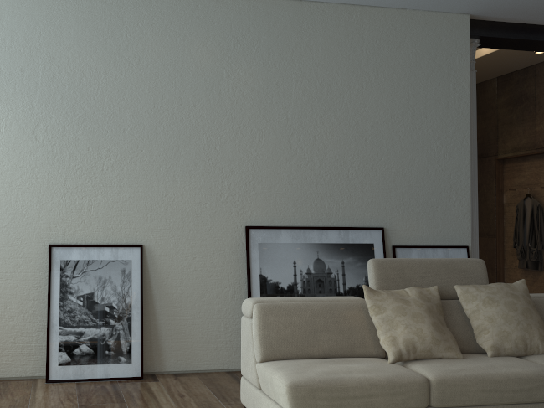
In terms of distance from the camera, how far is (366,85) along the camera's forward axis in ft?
20.4

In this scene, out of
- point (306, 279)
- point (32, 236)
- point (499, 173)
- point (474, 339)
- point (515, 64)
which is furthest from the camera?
point (499, 173)

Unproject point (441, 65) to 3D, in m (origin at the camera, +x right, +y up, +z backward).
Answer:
(1.45, 1.19, -6.43)

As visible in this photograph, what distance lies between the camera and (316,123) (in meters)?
6.10

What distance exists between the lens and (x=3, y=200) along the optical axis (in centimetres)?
539

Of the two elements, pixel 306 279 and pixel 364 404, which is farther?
pixel 306 279

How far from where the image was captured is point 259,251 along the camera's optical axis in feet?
19.3

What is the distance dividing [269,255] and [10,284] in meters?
1.98

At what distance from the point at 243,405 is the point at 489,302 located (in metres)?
1.65

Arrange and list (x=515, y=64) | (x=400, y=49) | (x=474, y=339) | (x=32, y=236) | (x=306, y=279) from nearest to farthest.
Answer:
(x=474, y=339) < (x=32, y=236) < (x=306, y=279) < (x=400, y=49) < (x=515, y=64)

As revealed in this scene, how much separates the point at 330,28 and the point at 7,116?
105 inches

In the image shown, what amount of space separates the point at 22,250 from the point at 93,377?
3.52ft

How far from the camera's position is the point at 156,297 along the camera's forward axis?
5694 mm

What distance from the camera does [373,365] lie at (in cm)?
407

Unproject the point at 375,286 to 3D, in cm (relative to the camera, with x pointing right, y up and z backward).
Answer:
(63, -50, -459)

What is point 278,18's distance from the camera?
6031 millimetres

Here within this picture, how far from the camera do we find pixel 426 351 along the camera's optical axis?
4252 millimetres

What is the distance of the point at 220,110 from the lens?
5877 millimetres

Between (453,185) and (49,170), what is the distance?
3.35 metres

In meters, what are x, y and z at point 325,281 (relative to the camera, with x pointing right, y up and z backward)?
(0.43, -0.62, -5.99)

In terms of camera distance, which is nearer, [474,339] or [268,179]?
[474,339]

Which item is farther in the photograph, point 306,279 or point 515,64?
point 515,64

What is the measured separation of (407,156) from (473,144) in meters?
0.98
